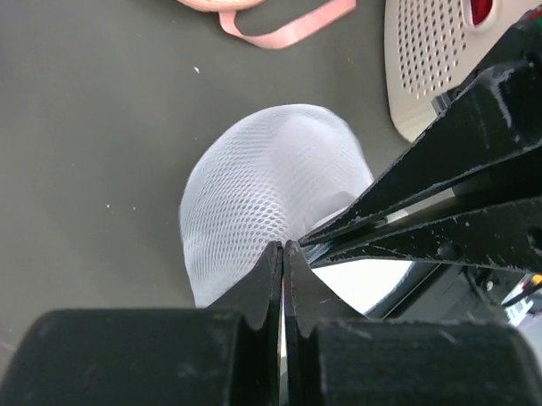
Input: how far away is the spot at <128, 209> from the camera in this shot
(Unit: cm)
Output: 31.2cm.
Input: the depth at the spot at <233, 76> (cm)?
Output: 35.9cm.
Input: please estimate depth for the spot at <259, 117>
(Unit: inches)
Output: 9.0in.
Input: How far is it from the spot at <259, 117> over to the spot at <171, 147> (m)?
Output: 0.134m.
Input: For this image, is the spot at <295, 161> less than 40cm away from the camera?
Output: Yes.
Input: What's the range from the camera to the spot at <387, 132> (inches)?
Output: 16.4in.
